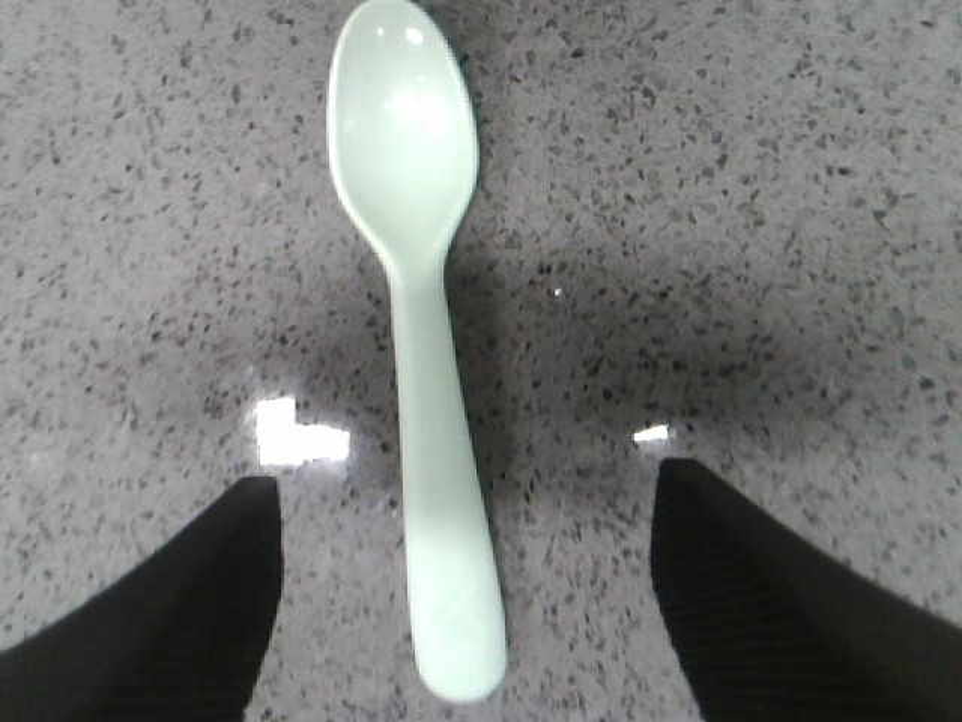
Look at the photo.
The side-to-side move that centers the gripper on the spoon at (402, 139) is 0.013 meters to the left.
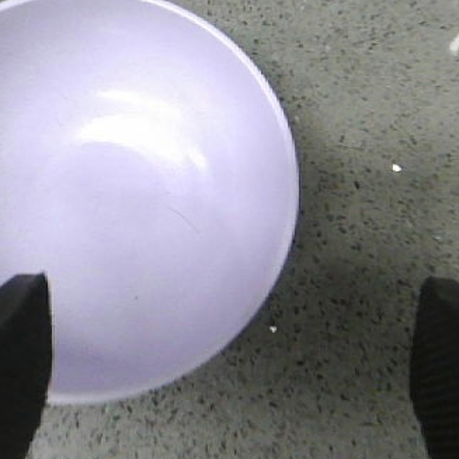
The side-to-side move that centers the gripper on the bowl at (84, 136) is 0.057 meters to the left.
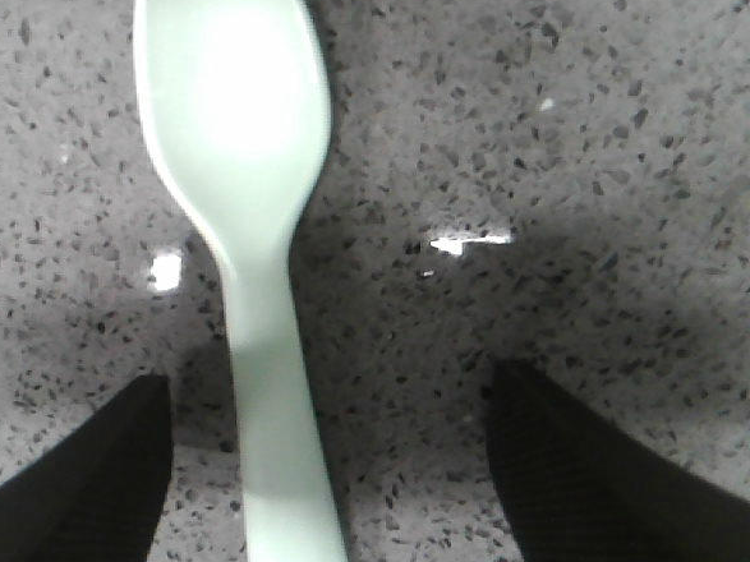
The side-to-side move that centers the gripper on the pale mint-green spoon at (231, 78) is 0.016 meters to the left.
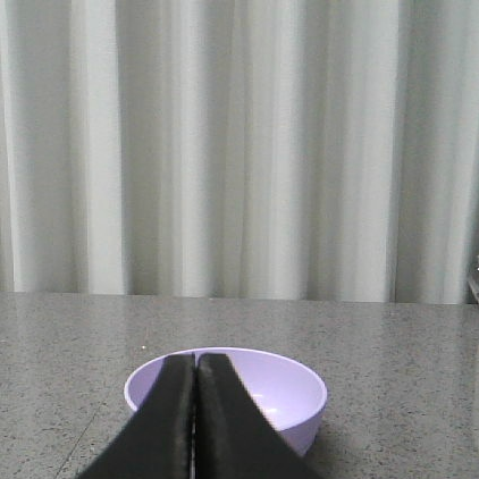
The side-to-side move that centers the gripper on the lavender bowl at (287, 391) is 0.067 meters to the right.
